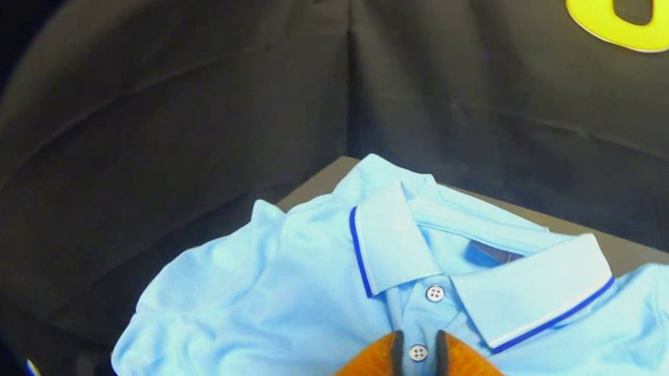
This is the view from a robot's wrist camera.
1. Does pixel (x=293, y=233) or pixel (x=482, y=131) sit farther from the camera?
pixel (x=482, y=131)
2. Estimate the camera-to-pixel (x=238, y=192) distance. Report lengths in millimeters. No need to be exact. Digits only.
693
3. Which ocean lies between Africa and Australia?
The Indian Ocean lies between Africa and Australia.
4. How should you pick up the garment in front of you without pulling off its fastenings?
Grip the fabric gently, avoiding the buttons
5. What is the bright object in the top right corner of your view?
A yellow curved object, partly out of view
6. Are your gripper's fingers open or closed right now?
Slightly open, nearly closed
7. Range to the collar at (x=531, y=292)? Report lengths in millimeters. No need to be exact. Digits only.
135
